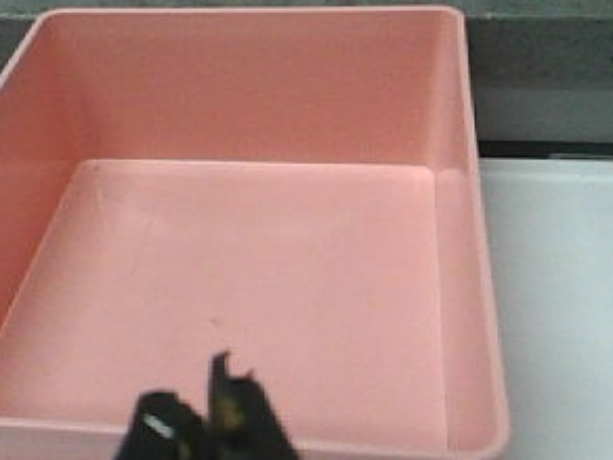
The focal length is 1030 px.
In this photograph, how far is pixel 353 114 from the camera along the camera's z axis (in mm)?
606

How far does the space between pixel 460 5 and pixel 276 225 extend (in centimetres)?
16.3

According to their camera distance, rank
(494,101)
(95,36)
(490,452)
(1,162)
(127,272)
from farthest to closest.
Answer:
(494,101)
(95,36)
(127,272)
(1,162)
(490,452)

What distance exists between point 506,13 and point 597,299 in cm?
16.4

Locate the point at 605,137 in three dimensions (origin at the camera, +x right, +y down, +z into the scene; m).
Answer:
(0.175, -0.055, 0.637)

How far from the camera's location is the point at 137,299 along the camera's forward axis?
530 mm

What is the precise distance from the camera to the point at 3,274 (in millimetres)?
515

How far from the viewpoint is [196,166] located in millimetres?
628

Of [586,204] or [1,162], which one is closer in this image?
[1,162]

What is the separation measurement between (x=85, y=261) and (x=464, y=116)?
0.22 meters

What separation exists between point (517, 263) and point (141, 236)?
0.20 meters

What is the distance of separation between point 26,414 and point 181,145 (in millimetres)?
216

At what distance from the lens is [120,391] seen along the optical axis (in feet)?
1.57

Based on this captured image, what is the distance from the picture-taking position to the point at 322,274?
1.797 ft

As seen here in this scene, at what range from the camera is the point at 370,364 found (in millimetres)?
495

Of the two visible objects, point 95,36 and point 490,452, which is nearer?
point 490,452

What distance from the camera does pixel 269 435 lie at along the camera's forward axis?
0.330 feet

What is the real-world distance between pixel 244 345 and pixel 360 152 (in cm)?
16.7

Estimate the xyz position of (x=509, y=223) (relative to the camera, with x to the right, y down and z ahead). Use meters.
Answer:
(0.110, -0.004, 0.587)

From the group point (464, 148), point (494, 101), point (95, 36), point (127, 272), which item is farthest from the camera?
point (494, 101)

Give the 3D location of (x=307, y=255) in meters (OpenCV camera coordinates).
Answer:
(0.000, 0.013, 0.561)

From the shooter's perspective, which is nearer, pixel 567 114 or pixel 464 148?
pixel 464 148

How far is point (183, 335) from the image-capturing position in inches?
20.03
